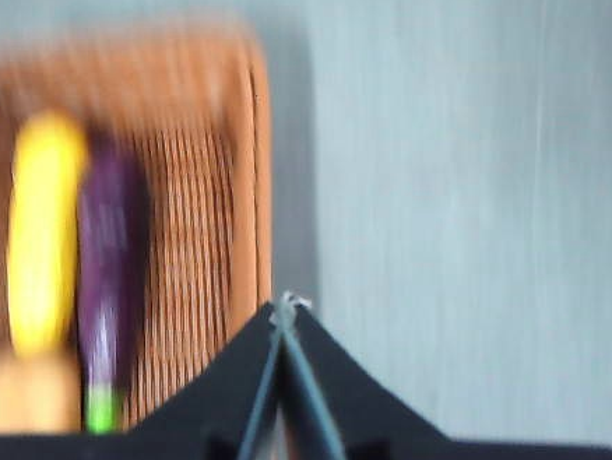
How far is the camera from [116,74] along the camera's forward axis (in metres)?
0.388

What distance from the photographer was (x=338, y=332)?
15.01 inches

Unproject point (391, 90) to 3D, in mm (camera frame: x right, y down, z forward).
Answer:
(55, -90, 402)

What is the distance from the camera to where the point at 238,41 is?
1.166ft

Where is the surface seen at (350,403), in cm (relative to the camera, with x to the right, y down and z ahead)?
(0.6, 2.4, 9.0)

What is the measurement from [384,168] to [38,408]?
240 millimetres

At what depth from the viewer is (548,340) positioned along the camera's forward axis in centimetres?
36.5

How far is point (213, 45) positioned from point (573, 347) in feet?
0.876

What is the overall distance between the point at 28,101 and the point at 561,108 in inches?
13.16

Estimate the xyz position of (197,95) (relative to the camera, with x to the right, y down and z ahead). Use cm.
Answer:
(-7.0, -8.7, 40.4)

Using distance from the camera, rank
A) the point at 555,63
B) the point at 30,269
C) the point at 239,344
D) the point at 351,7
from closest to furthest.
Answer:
the point at 239,344
the point at 30,269
the point at 555,63
the point at 351,7

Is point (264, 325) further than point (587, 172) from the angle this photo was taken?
No

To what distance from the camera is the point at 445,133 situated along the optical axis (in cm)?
39.3

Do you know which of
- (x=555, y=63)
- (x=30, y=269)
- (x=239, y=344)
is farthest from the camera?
(x=555, y=63)

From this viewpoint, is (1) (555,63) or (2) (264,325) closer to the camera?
(2) (264,325)

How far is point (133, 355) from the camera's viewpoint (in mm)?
369

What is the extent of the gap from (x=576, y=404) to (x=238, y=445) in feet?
1.069

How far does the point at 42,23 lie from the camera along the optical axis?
44.6cm

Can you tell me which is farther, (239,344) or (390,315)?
(390,315)

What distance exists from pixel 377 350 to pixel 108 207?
178 millimetres

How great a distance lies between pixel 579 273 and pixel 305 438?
30.6 centimetres

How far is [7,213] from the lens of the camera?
14.94 inches

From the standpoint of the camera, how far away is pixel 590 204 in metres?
0.374
